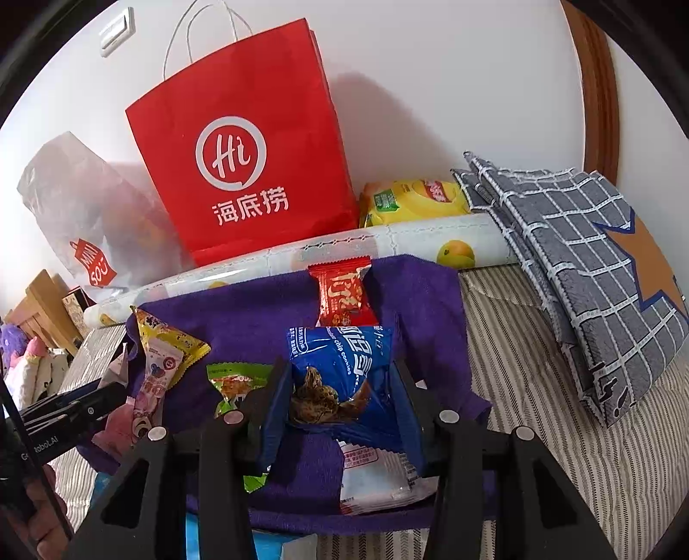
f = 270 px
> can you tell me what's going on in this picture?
a black gripper is reaching around a snack packet on a dark cloth, with other snacks, shopping bags and a grey checked fabric item with a star nearby.
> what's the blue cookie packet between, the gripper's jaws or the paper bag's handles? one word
jaws
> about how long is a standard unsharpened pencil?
it's about 19 cm, or 7.5 inches, long.
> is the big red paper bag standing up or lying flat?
standing up
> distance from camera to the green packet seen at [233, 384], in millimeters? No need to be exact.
In camera coordinates, the green packet seen at [233, 384] has a depth of 139 mm.
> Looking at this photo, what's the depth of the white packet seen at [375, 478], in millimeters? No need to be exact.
The white packet seen at [375, 478] has a depth from the camera of 118 mm.
